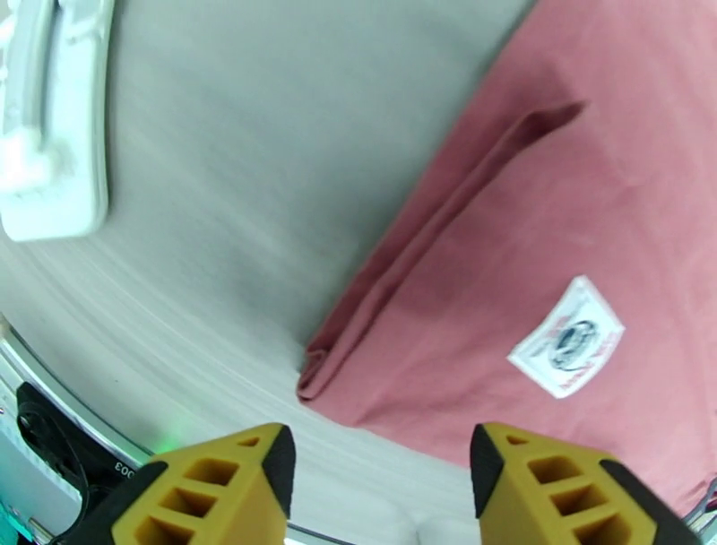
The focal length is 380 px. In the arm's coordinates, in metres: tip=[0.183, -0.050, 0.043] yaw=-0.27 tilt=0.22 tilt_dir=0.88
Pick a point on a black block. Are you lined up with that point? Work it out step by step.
Black block: pixel (99, 462)
Spot straight below the gripper: (366, 374)
Offset right in the image ≈ -0.141 m
Offset up in the image ≈ -0.065 m
Image right, in the arm's axes = (cos(yaw), sin(yaw)) = (cos(-0.27), sin(-0.27)) = (0.964, -0.267)
Image up, in the arm's axes = (-sin(yaw), cos(yaw)) = (0.267, 0.964)
Move = offset right × image right + offset up × image up = -0.141 × (0.964, -0.267) + (-0.065) × (0.267, 0.964) = (-0.153, -0.025) m
Target = tip + move = (0.183, -0.050) + (-0.153, -0.025) = (0.030, -0.075) m
Distance to move = √((-0.153)² + (-0.025)²) = 0.155 m
Lined up (within 0.02 m)? 0.155 ≥ 0.02, so no
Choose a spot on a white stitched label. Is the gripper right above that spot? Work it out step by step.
White stitched label: pixel (566, 336)
Spot straight below the gripper: (366, 374)
Offset right in the image ≈ 0.080 m
Offset up in the image ≈ 0.009 m
Image right, in the arm's axes = (cos(yaw), sin(yaw)) = (cos(-0.27), sin(-0.27)) = (0.964, -0.267)
Image up, in the arm's axes = (-sin(yaw), cos(yaw)) = (0.267, 0.964)
Move = offset right × image right + offset up × image up = 0.080 × (0.964, -0.267) + 0.009 × (0.267, 0.964) = (0.080, -0.013) m
Target = tip + move = (0.183, -0.050) + (0.080, -0.013) = (0.263, -0.063) m
Distance to move = √(0.080² + (-0.013)²) = 0.081 m
Lined up (within 0.02 m)? 0.081 ≥ 0.02, so no
